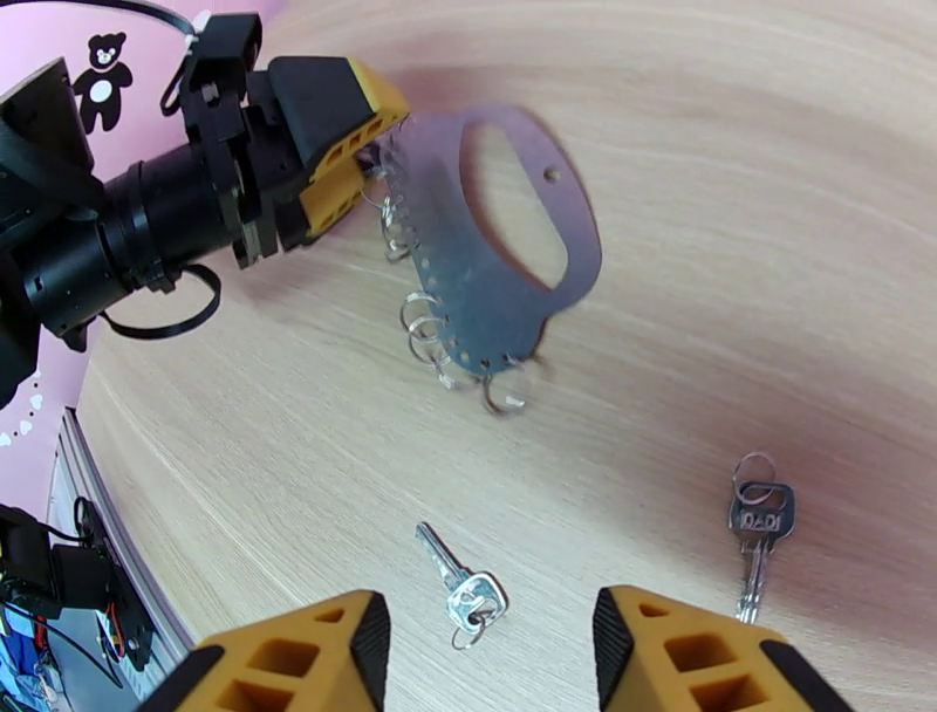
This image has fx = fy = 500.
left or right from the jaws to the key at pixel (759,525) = right
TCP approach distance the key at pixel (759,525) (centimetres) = 4.6
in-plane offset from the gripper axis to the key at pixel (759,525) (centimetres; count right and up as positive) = 9.3, -3.0
